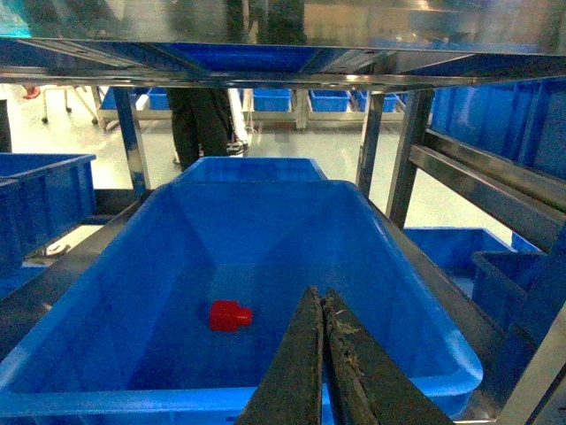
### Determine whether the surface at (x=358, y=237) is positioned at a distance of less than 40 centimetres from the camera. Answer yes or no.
No.

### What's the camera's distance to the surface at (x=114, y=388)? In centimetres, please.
The camera is 36.9 centimetres from the surface at (x=114, y=388).

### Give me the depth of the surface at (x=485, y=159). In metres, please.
That's 0.695 metres.

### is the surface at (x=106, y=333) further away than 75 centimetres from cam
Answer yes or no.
No.

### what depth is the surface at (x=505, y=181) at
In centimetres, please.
It's 62.8 centimetres away.

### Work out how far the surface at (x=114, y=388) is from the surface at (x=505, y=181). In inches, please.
That's roughly 26.3 inches.

